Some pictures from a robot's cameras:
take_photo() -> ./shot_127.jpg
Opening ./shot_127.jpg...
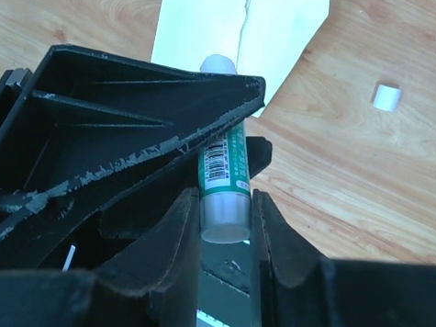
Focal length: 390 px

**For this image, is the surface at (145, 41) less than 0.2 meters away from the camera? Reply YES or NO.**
NO

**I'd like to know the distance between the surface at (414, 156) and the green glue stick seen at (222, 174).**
Roughly 0.299 meters

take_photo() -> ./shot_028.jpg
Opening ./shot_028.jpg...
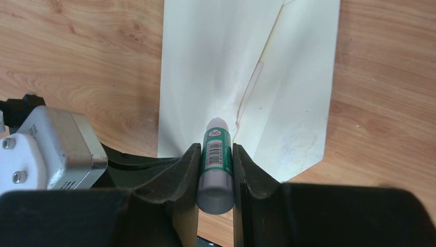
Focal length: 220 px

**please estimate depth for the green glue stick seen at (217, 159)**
Roughly 0.122 meters

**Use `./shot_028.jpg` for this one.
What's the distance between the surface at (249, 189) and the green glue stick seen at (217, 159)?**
Roughly 0.051 meters

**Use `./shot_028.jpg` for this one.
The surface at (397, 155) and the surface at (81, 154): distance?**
Roughly 0.235 meters

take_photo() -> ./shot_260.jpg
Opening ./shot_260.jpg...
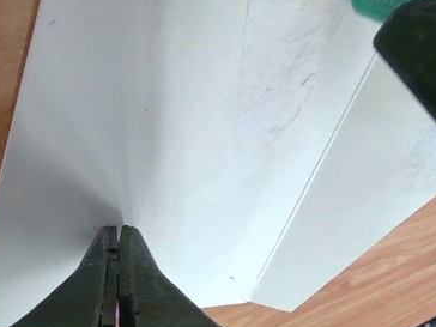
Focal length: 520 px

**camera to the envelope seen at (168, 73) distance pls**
Roughly 0.132 meters

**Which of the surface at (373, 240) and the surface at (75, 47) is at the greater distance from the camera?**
The surface at (373, 240)

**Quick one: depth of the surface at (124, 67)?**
Roughly 0.124 meters

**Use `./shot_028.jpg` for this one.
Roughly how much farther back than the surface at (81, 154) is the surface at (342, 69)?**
Roughly 0.065 meters

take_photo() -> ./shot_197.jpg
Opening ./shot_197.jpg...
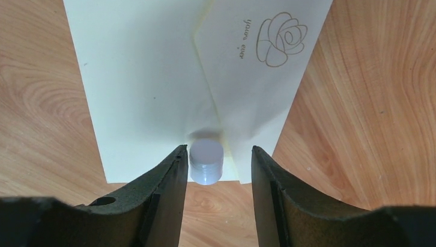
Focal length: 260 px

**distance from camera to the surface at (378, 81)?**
Roughly 0.148 meters

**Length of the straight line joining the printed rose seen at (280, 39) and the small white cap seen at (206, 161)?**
Roughly 0.077 meters

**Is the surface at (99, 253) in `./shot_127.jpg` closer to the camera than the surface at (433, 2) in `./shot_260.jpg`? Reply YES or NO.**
NO

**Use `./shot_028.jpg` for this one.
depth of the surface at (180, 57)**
Roughly 0.203 meters

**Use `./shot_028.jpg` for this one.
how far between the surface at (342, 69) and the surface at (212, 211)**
Roughly 0.142 meters

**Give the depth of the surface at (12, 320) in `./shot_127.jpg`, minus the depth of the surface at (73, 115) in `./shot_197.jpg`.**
-0.106 meters

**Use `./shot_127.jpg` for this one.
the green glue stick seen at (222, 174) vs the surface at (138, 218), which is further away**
The surface at (138, 218)

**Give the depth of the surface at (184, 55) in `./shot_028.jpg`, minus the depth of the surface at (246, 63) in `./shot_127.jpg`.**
-0.185 meters

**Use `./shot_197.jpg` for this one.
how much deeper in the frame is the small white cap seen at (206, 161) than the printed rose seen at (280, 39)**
Roughly 0.027 meters

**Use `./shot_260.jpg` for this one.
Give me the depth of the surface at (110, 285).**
Roughly 0.097 meters

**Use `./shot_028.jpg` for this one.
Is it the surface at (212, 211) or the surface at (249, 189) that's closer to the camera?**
The surface at (249, 189)

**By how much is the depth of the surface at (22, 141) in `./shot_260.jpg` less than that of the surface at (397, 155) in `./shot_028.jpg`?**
0.070 meters

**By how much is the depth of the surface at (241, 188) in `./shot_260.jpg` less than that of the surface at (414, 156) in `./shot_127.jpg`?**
0.200 meters

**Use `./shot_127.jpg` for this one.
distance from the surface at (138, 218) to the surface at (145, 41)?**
Roughly 0.290 meters

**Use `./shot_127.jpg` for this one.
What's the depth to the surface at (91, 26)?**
Roughly 0.420 meters

